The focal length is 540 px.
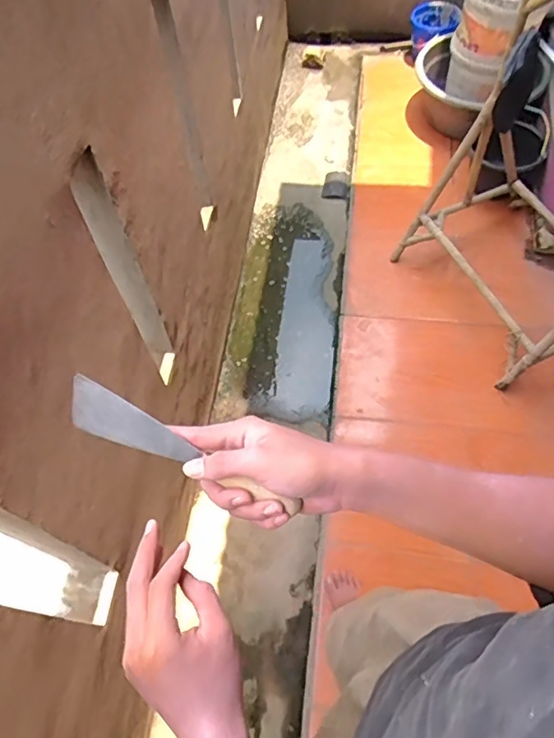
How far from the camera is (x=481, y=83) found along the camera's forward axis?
2.010 m

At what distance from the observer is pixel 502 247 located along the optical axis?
192.9 centimetres

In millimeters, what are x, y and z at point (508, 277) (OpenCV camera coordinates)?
(820, -325, 1916)

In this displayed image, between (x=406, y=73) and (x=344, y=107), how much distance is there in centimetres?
31.0

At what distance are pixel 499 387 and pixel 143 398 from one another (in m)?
1.166

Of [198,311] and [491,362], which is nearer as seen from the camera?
[198,311]

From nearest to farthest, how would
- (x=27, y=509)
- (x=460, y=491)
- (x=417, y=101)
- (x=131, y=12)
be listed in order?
(x=460, y=491)
(x=27, y=509)
(x=131, y=12)
(x=417, y=101)

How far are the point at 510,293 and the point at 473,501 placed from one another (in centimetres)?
165.0

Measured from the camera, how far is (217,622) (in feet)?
1.361

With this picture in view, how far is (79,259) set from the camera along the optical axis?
0.804 metres

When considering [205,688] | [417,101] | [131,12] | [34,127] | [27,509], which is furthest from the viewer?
[417,101]

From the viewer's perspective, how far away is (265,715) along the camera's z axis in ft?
4.494

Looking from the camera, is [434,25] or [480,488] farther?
[434,25]

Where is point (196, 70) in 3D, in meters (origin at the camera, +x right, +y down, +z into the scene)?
(-0.185, -0.683, 1.236)

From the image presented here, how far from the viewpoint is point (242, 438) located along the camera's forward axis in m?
0.447

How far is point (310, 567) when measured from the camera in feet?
4.997

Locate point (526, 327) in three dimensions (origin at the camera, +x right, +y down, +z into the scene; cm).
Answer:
(85.6, -14.2, 185.6)

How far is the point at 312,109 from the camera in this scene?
240.5 cm

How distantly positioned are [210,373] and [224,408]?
0.458ft

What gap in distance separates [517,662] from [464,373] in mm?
1565

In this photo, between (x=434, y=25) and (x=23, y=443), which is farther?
(x=434, y=25)

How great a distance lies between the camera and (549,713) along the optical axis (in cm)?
23.0

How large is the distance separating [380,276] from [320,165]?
23.32 inches
